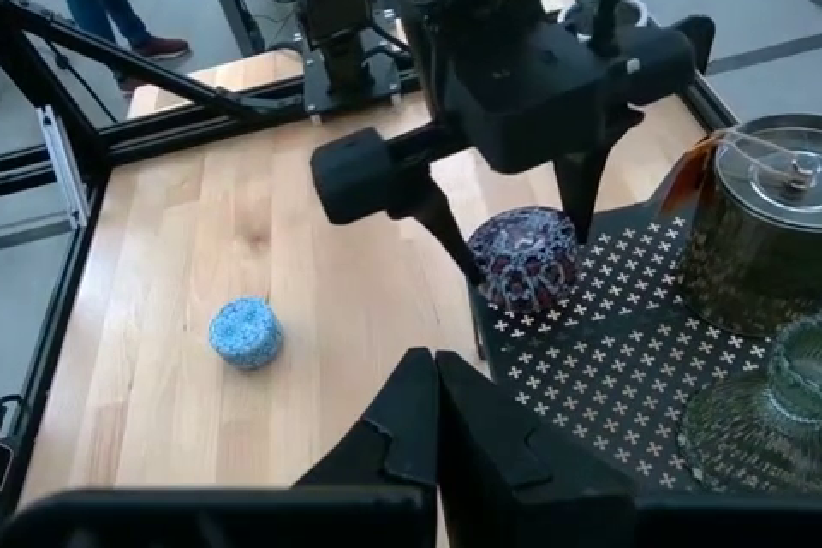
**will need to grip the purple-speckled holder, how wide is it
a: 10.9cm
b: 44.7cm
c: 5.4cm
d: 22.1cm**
c

